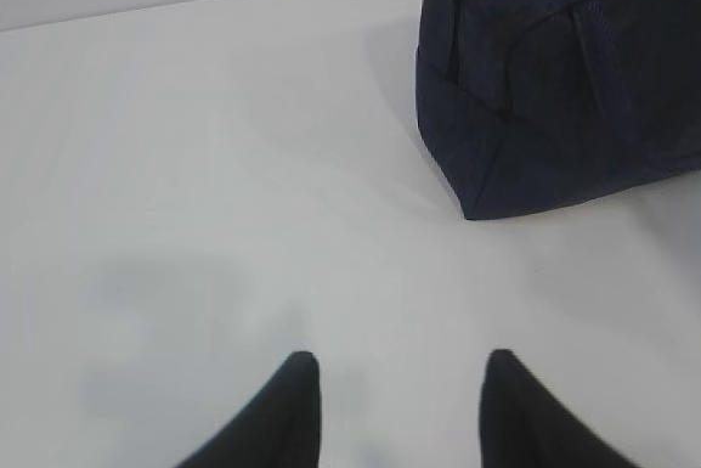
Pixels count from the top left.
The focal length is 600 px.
[request] Need the left-right offset of the bag near (x=576, y=82) wrt the fingertips.
[reply] 9.9 cm to the right
[request] How far up or down in the gripper frame must the TCP shift to be aligned with the bag near (x=576, y=82)?
[reply] 3.3 cm up
[request] What distance along the pointing axis separates the jaws from the bag near (x=576, y=82)?
[reply] 23.6 cm
